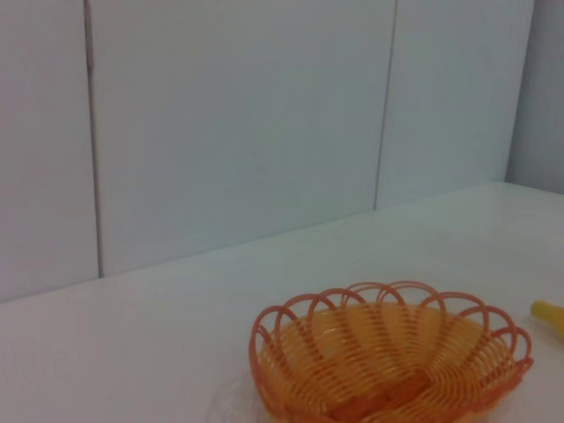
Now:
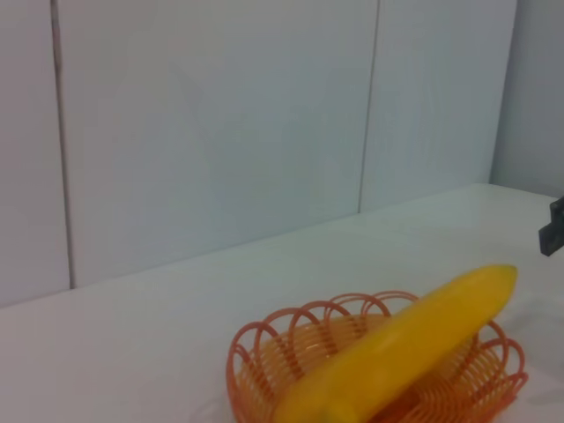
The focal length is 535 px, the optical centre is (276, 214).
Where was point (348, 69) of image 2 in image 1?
[365, 69]
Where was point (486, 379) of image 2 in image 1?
[495, 365]
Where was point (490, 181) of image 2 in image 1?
[506, 180]
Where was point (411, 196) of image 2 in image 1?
[427, 194]
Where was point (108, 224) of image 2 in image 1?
[135, 217]
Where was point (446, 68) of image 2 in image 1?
[462, 68]
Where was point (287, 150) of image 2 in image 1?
[305, 148]
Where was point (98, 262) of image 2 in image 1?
[125, 253]
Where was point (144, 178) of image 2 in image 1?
[169, 173]
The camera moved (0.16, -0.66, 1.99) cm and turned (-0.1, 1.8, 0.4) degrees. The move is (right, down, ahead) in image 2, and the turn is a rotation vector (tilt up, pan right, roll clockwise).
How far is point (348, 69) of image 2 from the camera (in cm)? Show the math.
Match in image 1: (365, 69)
Lens distortion: small
With the camera's turn undone = (365, 69) rotated by (0.1, -1.8, -0.4) degrees = (347, 68)
Parallax in x = 347 - 348 = -1 px, too small to triangulate
Depth ≈ 63.9 cm
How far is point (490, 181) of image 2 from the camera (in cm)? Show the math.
Match in image 1: (506, 180)
Lens distortion: small
With the camera's turn undone = (506, 180) rotated by (0.1, -1.8, -0.4) degrees = (486, 178)
Parallax in x = 486 - 490 = -4 px, too small to triangulate
Depth ≈ 98.1 cm
